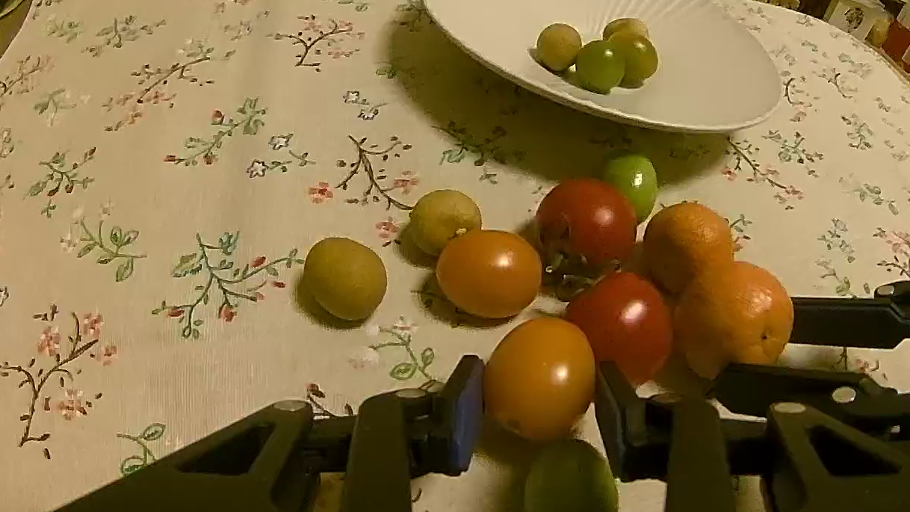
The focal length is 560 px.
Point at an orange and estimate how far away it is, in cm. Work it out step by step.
Location: (686, 239)
Endpoints: (646, 265), (724, 218)
Apparent size = sqrt((724 - 646)^2 + (265 - 218)^2) = 91 px
Real size: about 3.6 cm
Distance = focal length * real size / apparent size = 560 * 3.6 / 91 = 22.2 cm
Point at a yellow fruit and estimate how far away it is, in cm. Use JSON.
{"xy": [345, 273], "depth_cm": 16.9}
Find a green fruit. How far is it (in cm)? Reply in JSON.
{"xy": [569, 482], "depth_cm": 13.7}
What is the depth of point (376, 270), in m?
0.175
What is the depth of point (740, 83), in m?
0.300
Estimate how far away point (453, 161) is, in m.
0.238
